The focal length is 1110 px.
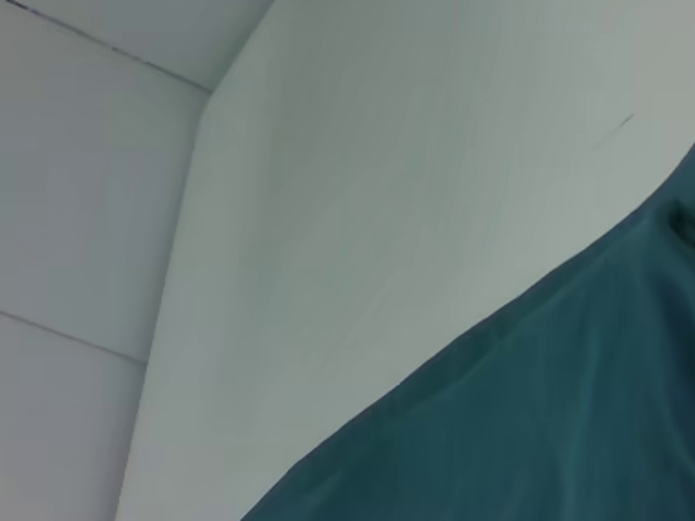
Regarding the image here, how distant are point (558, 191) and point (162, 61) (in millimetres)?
912

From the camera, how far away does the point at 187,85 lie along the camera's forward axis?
137.5cm

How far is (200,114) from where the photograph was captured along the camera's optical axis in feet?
4.485

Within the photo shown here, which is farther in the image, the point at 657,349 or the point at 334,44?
the point at 334,44

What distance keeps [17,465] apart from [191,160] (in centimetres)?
44.3

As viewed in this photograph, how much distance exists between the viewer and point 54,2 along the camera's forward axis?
1.286 meters

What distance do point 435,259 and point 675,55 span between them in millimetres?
186

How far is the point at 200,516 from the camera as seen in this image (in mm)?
825

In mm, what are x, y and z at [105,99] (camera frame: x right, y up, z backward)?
(-287, 191, -1303)

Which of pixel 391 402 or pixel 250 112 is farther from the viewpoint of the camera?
pixel 250 112

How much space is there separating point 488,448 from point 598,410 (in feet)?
0.252

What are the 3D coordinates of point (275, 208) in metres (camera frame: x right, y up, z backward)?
(-0.061, 0.045, -0.943)

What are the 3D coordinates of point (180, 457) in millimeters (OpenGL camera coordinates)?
(-140, -166, -929)

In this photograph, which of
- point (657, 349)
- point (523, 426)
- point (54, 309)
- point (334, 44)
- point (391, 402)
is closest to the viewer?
point (657, 349)

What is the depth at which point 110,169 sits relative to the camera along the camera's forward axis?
1.261 meters

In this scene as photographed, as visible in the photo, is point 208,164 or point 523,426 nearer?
point 523,426

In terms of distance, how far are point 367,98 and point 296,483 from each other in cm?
30.3

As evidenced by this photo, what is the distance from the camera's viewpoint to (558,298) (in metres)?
0.493

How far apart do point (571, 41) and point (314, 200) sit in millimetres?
322

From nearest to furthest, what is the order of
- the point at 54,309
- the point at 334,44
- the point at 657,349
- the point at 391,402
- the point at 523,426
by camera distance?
1. the point at 657,349
2. the point at 523,426
3. the point at 391,402
4. the point at 334,44
5. the point at 54,309

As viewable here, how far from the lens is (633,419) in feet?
1.349

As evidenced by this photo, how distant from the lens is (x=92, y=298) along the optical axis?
46.06 inches

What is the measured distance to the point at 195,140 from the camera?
4.418 ft
